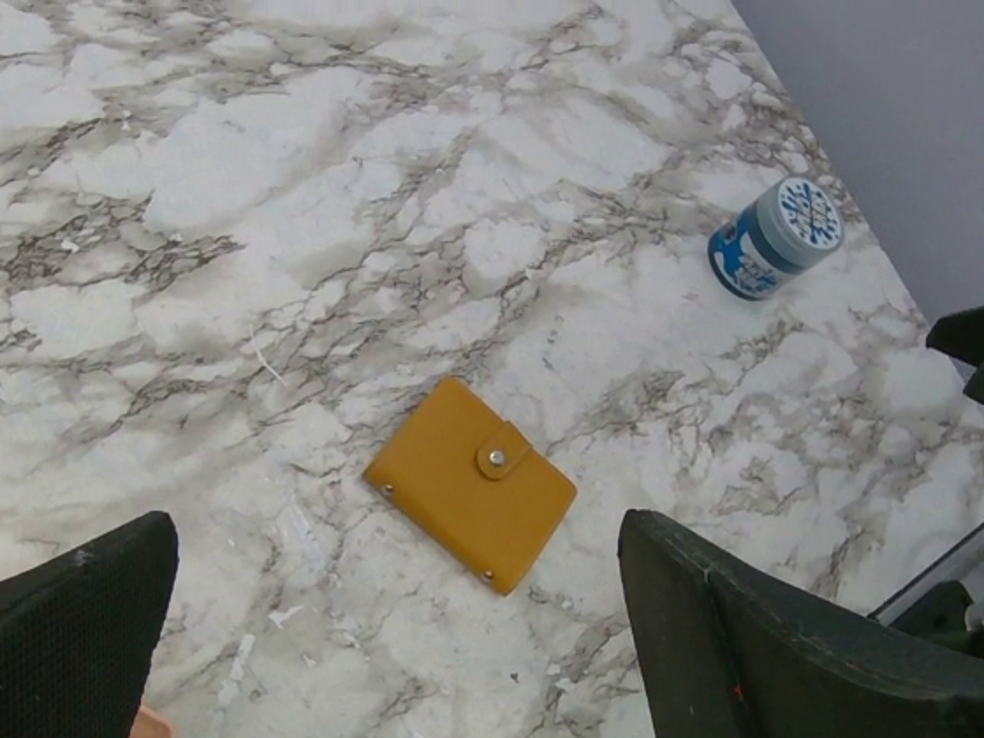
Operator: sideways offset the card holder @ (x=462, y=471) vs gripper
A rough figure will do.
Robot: Right 1 in
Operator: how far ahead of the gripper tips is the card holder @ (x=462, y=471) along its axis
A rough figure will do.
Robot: Approx. 7 in
